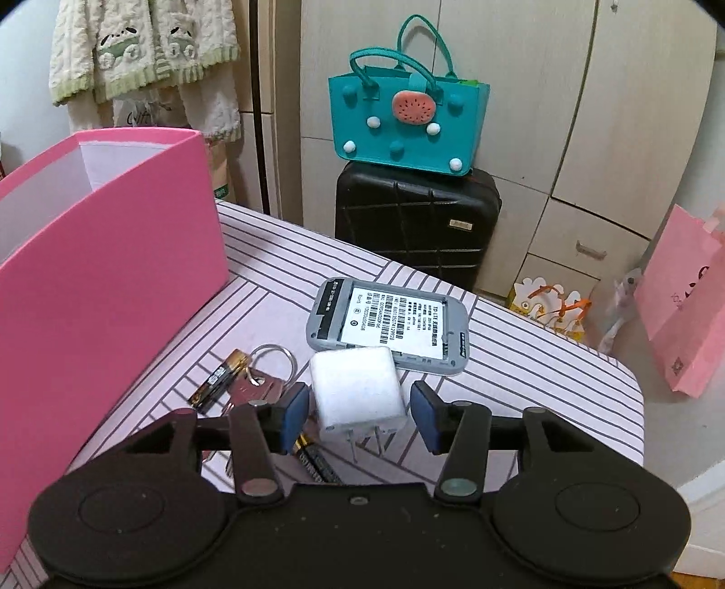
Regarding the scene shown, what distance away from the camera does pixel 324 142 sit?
0.865 meters

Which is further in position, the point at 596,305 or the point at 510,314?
the point at 596,305

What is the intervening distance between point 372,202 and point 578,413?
0.612 metres

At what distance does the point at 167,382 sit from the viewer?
17.7cm

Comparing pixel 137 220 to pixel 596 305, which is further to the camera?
pixel 596 305

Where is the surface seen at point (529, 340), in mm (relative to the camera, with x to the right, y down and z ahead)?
(121, 18, 217)

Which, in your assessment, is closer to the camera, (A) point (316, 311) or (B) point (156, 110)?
(A) point (316, 311)

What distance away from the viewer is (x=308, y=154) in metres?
0.916

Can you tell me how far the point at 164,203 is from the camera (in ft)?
0.494

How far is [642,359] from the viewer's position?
603 mm

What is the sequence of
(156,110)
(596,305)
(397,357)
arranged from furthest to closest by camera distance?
1. (156,110)
2. (596,305)
3. (397,357)

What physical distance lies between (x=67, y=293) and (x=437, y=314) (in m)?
0.213

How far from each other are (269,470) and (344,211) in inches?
28.51

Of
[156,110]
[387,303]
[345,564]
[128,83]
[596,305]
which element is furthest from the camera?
[156,110]

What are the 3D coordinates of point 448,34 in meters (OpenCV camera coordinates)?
(0.207, -0.640, 0.555)

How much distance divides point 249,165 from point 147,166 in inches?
46.60

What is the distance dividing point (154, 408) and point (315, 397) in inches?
3.84

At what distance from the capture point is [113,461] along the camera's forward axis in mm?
54

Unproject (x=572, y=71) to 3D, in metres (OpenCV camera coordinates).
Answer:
(0.485, -0.549, 0.497)

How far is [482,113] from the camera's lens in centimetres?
62.7

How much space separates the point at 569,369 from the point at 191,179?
0.270 m

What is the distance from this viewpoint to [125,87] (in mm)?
572

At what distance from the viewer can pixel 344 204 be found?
0.724m
